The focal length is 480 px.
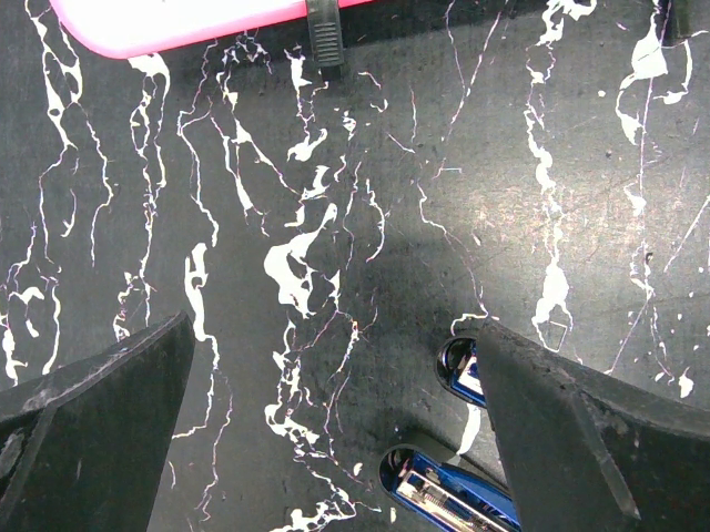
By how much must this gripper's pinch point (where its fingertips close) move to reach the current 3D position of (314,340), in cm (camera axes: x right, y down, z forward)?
(-1.3, 1.9, 9.4)

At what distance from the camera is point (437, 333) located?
0.759 ft

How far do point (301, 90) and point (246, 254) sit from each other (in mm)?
87

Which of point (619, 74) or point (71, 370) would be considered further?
point (619, 74)

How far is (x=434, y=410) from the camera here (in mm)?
233

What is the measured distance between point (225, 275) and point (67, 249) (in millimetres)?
100

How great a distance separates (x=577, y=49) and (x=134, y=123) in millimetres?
224

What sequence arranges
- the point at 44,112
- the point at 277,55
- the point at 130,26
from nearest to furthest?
the point at 130,26, the point at 277,55, the point at 44,112

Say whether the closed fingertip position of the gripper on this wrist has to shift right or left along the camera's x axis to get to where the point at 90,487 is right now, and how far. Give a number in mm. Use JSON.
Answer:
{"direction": "left", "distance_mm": 43}

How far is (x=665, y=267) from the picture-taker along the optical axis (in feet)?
0.70

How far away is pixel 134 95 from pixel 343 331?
17.1 cm

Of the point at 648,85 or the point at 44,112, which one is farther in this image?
the point at 44,112

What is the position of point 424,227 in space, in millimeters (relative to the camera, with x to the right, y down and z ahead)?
(33, -18, 231)

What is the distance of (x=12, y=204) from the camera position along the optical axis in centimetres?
27.4

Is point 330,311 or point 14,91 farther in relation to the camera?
point 14,91

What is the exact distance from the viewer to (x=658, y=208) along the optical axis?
0.696 feet

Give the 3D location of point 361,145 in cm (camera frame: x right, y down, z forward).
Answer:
(0.3, -5.9, 23.5)

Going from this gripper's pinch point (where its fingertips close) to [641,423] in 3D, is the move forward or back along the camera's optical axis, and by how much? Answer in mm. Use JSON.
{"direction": "back", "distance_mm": 77}

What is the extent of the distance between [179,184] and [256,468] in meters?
0.16

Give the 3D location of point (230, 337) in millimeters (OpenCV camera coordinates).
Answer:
(-66, 38, 251)

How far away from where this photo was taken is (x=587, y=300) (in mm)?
219

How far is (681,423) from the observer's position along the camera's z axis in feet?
0.23

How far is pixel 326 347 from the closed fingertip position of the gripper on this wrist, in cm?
9.6

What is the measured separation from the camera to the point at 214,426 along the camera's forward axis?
0.26 metres

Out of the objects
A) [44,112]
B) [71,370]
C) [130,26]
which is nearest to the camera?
[71,370]

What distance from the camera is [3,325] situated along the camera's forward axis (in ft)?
0.91

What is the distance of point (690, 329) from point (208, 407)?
0.771 feet
